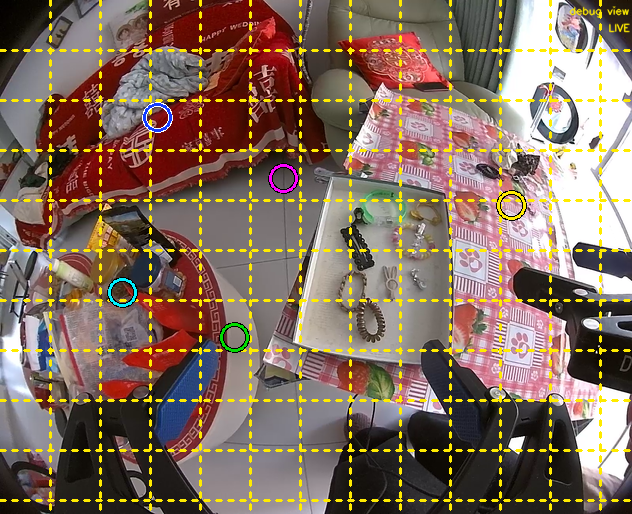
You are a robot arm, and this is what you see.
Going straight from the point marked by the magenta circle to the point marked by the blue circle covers 0.796 m.
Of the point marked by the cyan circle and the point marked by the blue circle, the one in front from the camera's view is the point marked by the cyan circle.
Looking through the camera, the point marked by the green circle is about 0.581 m away.
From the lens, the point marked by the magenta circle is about 1.172 m away.
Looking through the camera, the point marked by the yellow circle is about 0.400 m away.
